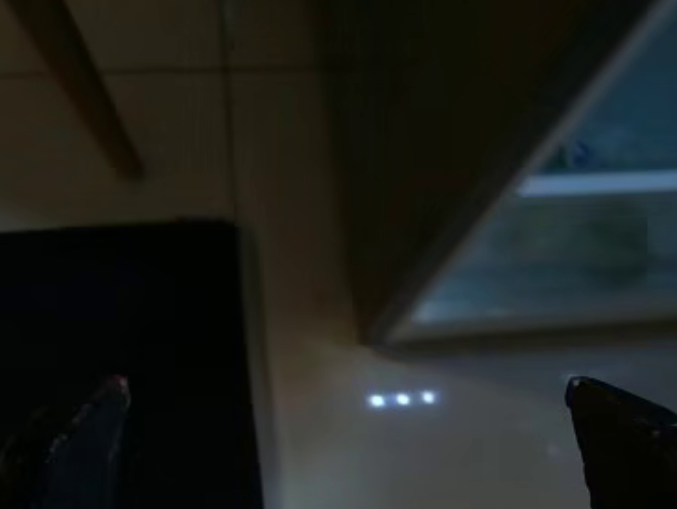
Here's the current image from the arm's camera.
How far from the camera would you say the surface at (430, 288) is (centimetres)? ~53.0cm.
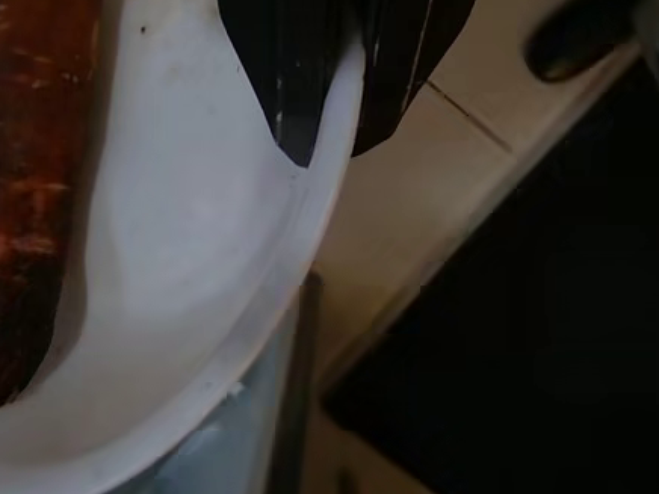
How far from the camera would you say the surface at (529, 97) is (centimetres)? ~67.2cm.
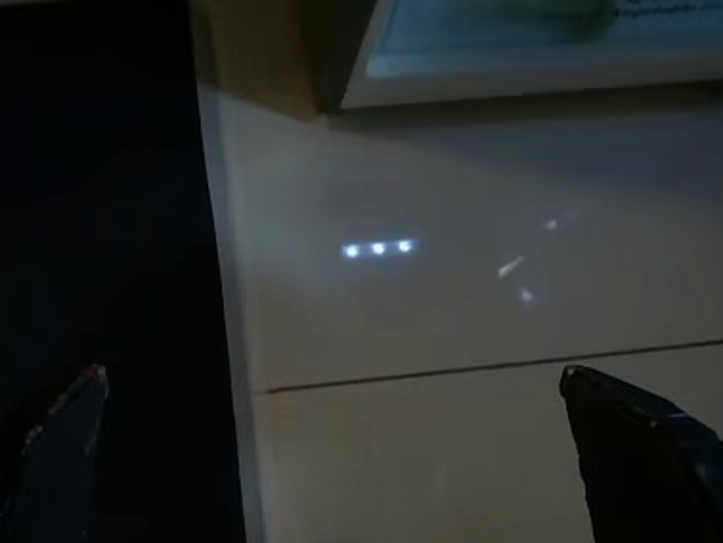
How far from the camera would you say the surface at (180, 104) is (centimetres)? ~69.6cm.
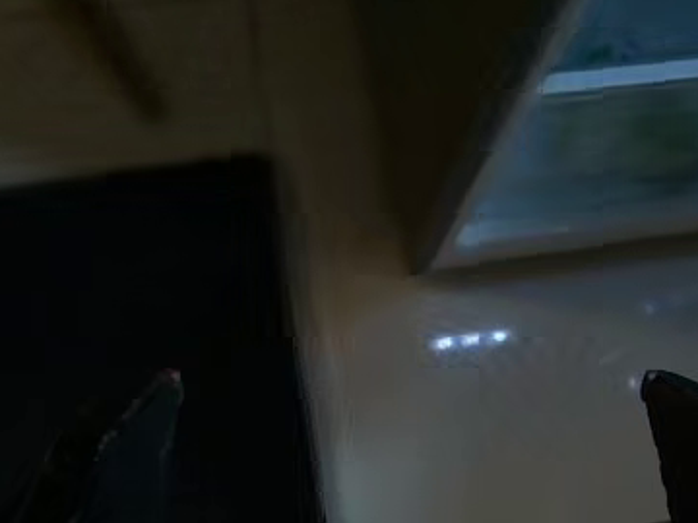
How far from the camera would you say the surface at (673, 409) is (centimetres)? ~9.9cm.
